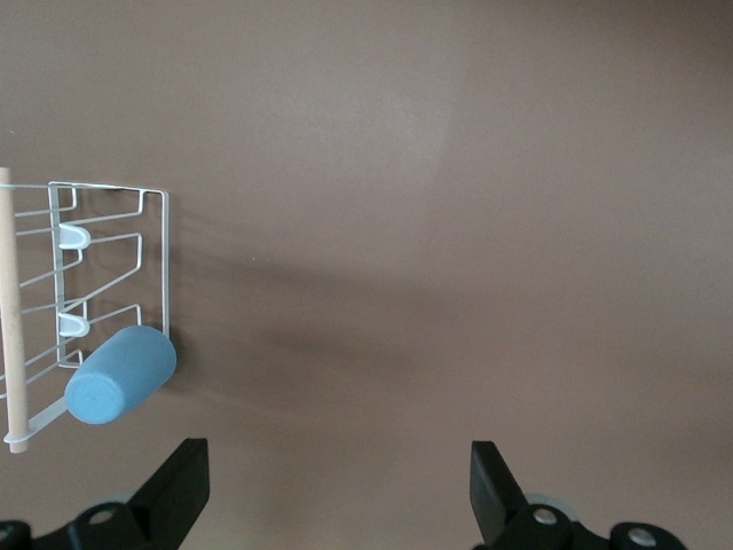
**Question:** How far is the point at (x=24, y=199) from the cup seen at (x=120, y=374)? Tell me briefly.
**Answer:** About 26.2 centimeters, straight-line.

**Question:** Give the 3D distance separating the point at (x=121, y=229) and the point at (x=307, y=246). Tell me briefly.
**Answer:** Best guess: 22.0 centimeters.

**Question:** Estimate how far from the lens the point at (x=131, y=23) is. Tell me briefly.
**Answer:** The depth is 47.6 centimeters.

**Question:** Guess how far the cup seen at (x=120, y=374) is from the lens. Tell me briefly.
**Answer:** Roughly 42.1 centimeters from the viewpoint.

**Question:** How far is the point at (x=24, y=199) from where the picture was taken? Tell me briefly.
**Answer:** The depth is 51.2 centimeters.

